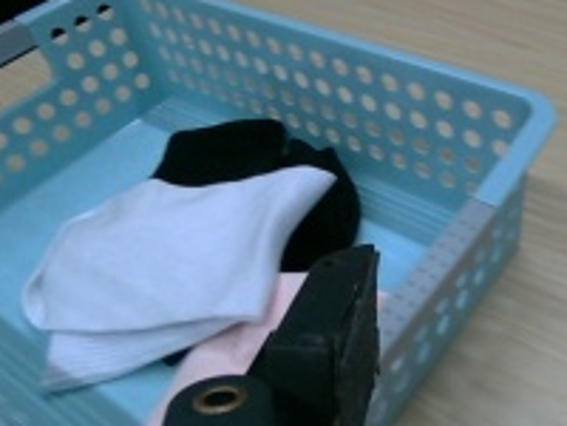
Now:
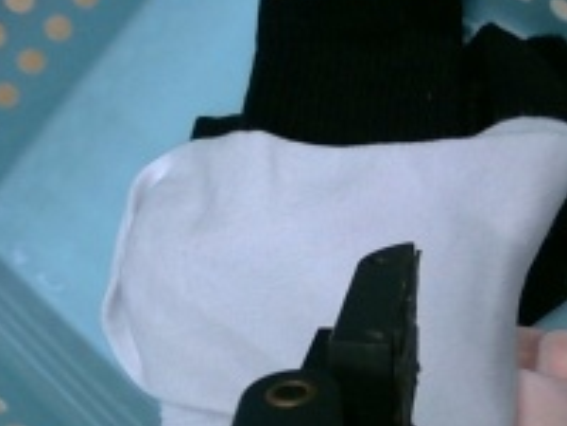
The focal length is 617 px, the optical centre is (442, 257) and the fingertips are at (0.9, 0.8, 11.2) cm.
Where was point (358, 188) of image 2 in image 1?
[205, 199]
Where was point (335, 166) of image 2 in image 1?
[195, 192]
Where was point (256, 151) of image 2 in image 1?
[151, 188]
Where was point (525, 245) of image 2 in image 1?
[288, 223]
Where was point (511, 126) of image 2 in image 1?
[292, 170]
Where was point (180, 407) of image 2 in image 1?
[66, 333]
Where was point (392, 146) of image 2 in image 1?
[228, 182]
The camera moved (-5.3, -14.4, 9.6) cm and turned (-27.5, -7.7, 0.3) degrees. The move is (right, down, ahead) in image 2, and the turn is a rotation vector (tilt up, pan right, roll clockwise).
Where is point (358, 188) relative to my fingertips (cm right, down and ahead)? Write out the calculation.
Same point in image 1: (205, 199)
Lens distortion: small
Without the rotation = (205, 199) rotated by (27.5, 7.7, -0.3) degrees = (263, -129)
Disparity in y = -129 - 188 = -317 px
Pixels from centre = -129 - 257 = -386 px
Depth = (focal length · move down - pixels from centre · move ahead) / disparity = (617 · (-14.4) - (-386) · 9.6) / (-317) = (-8884.8 - (-3705.6)) / (-317) = -5179.2 / (-317) = 16.3 cm
Right of the camera = (x - centre x) · depth / focal length = (358 - 442) · 16.3 / 617 = -2.2 cm
Down from the camera = (y - centre y) · depth / focal length = (188 - 257) · 16.3 / 617 = -1.8 cm
From the fingertips = (right, down, depth) - fingertips = (-2.2, -1.8, 16.3) - (0.9, 0.8, 11.2) = (-3.1, -2.6, 5.1) cm
If I closed now, would that point be between the fingertips? no
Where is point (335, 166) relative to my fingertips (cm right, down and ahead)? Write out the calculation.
Same point in image 1: (195, 192)
Lens distortion: small
Without the rotation = (195, 192) rotated by (27.5, 7.7, -0.3) degrees = (251, -138)
Disparity in y = -138 - 166 = -304 px
Pixels from centre = -138 - 257 = -395 px
Depth = (focal length · move down - pixels from centre · move ahead) / disparity = (617 · (-14.4) - (-395) · 9.6) / (-304) = (-8884.8 - (-3792)) / (-304) = -5092.8 / (-304) = 16.8 cm
Right of the camera = (x - centre x) · depth / focal length = (335 - 442) · 16.8 / 617 = -2.9 cm
Down from the camera = (y - centre y) · depth / focal length = (166 - 257) · 16.8 / 617 = -2.5 cm
From the fingertips = (right, down, depth) - fingertips = (-2.9, -2.5, 16.8) - (0.9, 0.8, 11.2) = (-3.8, -3.3, 5.6) cm
If I closed now, would that point be between the fingertips? no
